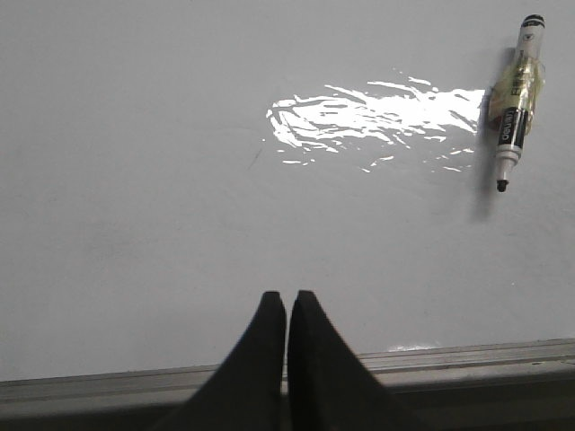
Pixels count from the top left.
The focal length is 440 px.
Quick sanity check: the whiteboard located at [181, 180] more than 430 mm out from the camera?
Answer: no
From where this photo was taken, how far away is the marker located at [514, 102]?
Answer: Roughly 282 mm.
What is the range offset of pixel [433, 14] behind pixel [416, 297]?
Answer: Approximately 63 mm.
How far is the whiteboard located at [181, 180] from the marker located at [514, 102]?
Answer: My estimate is 216 mm.
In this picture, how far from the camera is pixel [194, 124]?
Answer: It's roughly 294 mm from the lens.
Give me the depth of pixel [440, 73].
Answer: Estimated at 316 mm.
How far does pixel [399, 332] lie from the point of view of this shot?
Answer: 263 mm, roughly.
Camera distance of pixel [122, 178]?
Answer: That's 280 mm.
